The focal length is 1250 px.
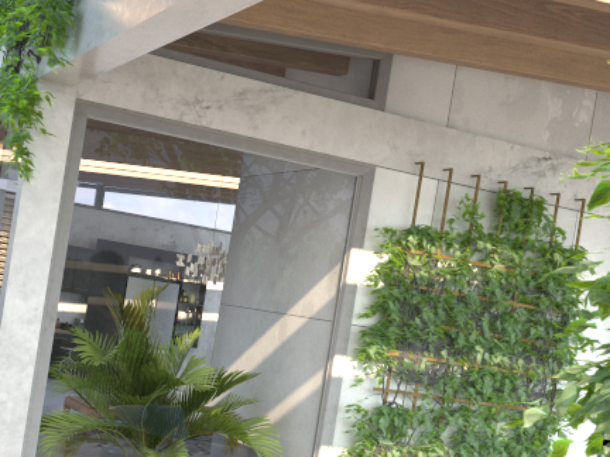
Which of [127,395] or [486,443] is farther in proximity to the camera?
[486,443]

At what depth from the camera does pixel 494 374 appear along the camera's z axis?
776 cm

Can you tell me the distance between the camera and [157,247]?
7.09 m

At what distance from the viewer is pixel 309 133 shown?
739cm

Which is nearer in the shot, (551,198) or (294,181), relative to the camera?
(294,181)

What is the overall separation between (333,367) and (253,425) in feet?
1.96

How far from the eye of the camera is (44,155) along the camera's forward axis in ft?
22.3

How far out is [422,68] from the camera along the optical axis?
304 inches

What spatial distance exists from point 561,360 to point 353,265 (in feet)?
5.10

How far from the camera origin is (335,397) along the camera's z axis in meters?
7.47

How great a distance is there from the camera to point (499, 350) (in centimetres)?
773

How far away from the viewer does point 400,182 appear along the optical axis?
766 centimetres

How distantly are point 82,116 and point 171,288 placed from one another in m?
1.06

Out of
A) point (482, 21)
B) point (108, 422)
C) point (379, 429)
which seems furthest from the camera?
point (379, 429)

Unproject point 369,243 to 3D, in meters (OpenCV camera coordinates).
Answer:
(0.39, 0.09, 7.58)

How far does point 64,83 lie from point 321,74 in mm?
1528

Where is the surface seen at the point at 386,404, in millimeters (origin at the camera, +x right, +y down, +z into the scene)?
(488, 1058, 7476)

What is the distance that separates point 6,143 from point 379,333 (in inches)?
94.4

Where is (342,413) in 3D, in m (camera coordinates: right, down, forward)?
(0.22, 1.12, 7.51)

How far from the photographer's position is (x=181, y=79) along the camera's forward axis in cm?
710

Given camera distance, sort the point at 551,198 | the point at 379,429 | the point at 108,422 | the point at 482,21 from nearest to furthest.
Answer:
the point at 482,21 < the point at 108,422 < the point at 379,429 < the point at 551,198

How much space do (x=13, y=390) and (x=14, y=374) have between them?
0.27 feet

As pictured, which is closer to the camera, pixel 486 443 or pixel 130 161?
pixel 130 161
